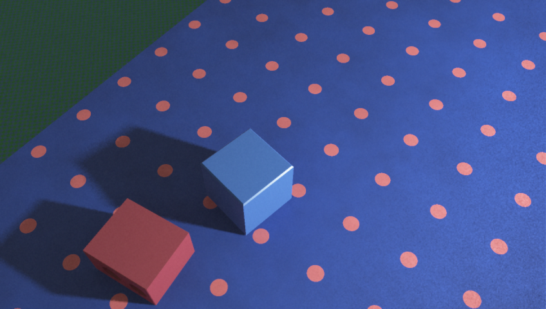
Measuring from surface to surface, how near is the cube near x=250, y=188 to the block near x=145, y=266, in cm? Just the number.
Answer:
4.3
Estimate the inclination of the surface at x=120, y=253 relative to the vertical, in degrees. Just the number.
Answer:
90
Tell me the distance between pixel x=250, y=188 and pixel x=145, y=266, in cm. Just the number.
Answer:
10.2
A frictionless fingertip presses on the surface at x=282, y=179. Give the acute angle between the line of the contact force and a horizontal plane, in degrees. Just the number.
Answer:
1
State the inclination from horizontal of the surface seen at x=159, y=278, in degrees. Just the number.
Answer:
89
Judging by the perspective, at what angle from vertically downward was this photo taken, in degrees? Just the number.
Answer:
34
